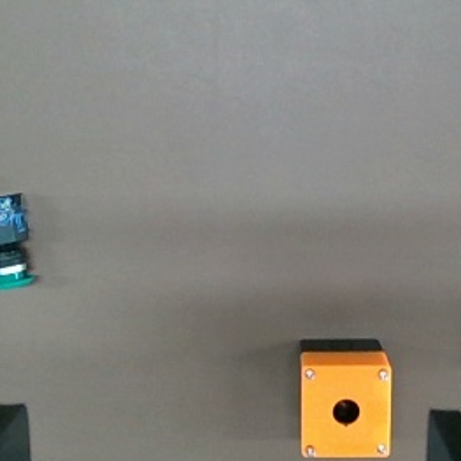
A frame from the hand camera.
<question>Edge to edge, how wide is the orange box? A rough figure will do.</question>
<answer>7 cm.</answer>
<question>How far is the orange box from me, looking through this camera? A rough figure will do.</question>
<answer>55 cm.</answer>
